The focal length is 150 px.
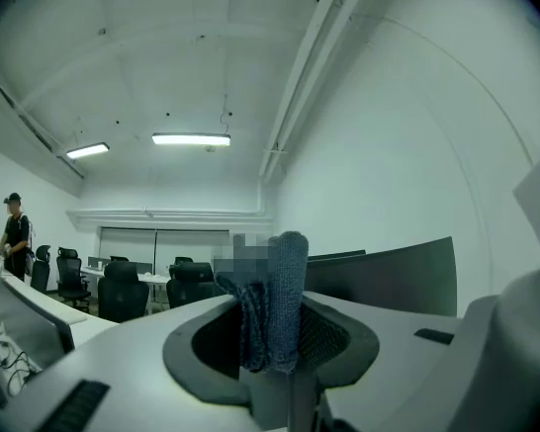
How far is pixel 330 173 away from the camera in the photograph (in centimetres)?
151.8

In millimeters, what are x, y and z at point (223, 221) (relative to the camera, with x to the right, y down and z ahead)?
(-1019, 127, 3145)

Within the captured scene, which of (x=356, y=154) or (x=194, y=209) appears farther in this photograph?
(x=194, y=209)

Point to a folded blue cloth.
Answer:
[271, 302]

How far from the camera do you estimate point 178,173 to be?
3106 millimetres

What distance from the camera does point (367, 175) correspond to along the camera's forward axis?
3.418ft

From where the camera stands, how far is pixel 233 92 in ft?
5.834

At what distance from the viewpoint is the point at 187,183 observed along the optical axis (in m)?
3.146

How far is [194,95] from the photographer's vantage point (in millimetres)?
1710

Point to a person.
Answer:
(16,238)

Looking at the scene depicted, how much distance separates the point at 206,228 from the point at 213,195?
2.489ft

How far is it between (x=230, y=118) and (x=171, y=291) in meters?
2.572

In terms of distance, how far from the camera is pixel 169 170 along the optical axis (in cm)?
306.9

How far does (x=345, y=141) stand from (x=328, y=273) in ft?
4.919

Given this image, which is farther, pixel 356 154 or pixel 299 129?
pixel 299 129

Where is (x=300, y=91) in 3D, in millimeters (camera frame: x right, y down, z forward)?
(338, -1378, 1367)

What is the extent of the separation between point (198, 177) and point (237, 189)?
39.39 inches

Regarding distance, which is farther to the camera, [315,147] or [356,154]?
[315,147]

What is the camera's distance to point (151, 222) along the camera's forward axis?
2.866 metres
